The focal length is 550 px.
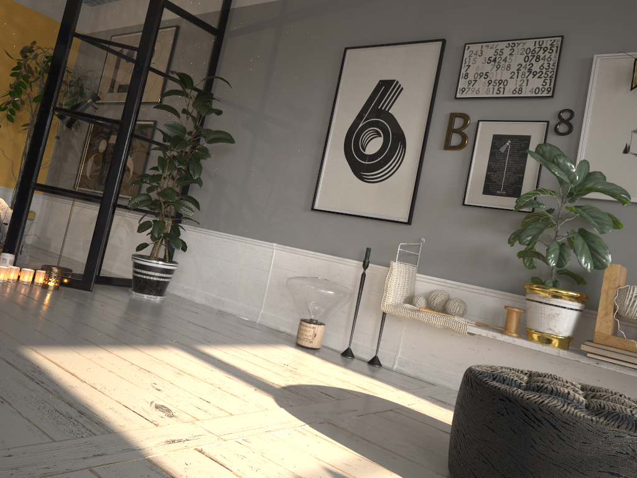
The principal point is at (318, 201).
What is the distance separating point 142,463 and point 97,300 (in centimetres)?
245

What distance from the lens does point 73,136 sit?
3.90 metres

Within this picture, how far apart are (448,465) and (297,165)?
2755 mm

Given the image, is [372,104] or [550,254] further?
[372,104]

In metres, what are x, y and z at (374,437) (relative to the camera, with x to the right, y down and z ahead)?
(0.20, 0.84, 1.96)

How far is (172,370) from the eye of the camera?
2.29 metres

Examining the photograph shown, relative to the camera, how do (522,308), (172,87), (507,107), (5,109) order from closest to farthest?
(522,308), (507,107), (172,87), (5,109)

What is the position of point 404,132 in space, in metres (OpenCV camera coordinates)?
(0.57, -0.46, 3.64)

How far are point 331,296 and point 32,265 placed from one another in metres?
2.12

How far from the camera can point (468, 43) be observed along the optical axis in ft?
11.4

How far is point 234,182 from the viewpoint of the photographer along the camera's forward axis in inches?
180

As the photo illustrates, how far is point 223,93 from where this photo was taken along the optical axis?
4.90 meters

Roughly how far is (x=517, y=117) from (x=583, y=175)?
0.68 meters

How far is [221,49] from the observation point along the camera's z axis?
504 centimetres

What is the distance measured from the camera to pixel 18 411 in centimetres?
154

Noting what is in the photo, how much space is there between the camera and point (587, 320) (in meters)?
2.78

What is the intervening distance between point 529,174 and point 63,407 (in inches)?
99.9

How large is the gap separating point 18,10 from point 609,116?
6106 mm

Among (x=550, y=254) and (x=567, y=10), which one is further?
(x=567, y=10)

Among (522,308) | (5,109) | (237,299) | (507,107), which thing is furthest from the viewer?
(5,109)

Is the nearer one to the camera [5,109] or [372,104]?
[372,104]

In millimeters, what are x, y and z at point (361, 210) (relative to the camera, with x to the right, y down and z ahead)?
(292, 63, 3720)

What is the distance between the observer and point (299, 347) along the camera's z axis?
11.2ft
